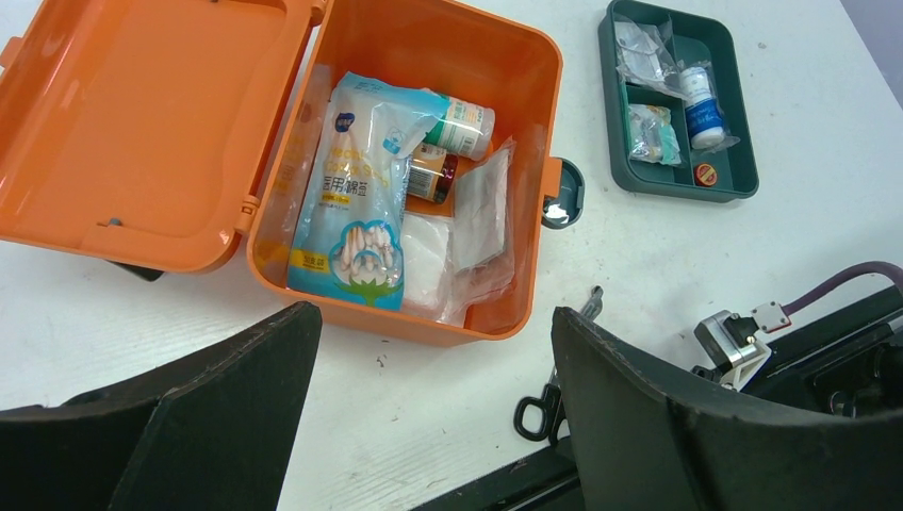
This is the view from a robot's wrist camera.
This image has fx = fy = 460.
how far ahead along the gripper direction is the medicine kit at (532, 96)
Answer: 22.8 cm
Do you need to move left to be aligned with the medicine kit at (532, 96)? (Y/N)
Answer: N
